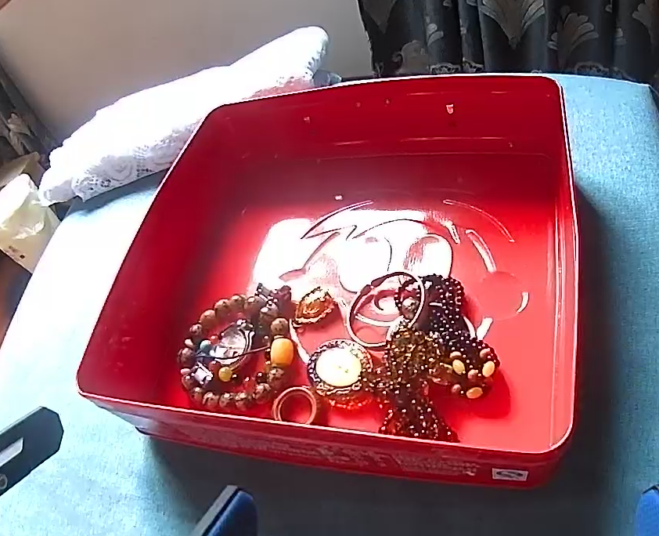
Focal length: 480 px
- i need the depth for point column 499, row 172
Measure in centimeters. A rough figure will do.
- 31 centimeters
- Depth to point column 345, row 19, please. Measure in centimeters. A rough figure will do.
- 102 centimeters
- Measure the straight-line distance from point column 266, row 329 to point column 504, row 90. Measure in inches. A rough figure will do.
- 8 inches
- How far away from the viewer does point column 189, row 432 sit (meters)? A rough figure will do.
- 0.23 meters
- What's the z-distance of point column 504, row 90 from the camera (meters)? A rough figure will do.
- 0.28 meters
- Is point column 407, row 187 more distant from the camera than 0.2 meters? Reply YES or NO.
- YES
